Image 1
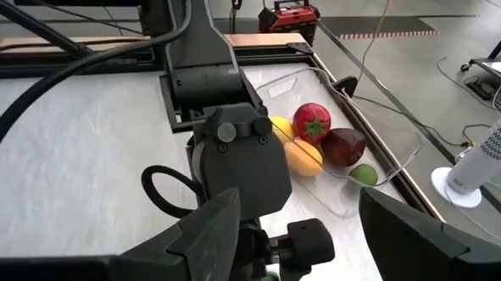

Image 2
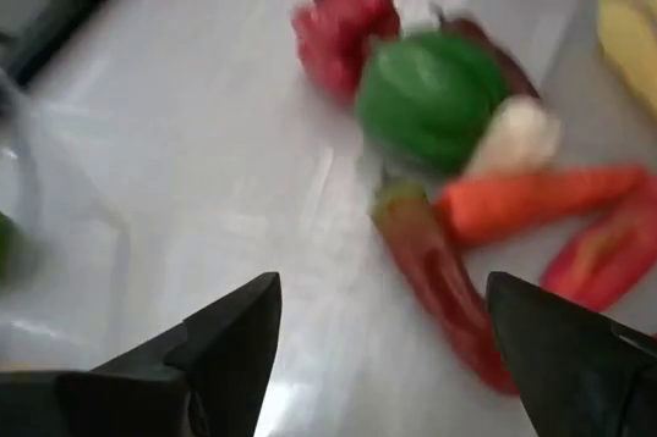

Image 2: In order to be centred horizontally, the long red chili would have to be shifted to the left.
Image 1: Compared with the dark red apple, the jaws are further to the left in the image.
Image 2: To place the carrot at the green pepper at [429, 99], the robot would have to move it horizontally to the left in the image.
